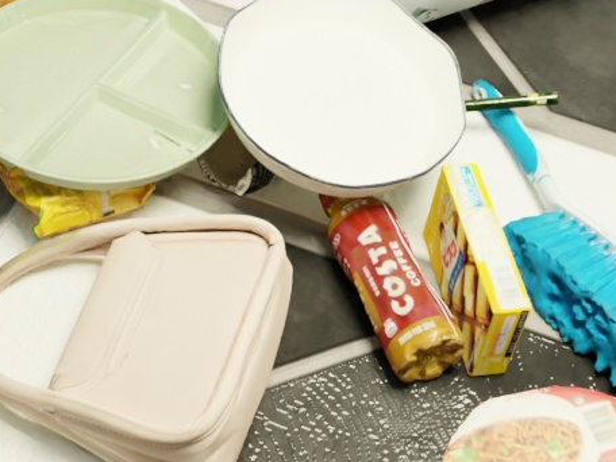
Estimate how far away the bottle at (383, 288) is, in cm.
95.2
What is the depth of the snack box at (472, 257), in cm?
94.2
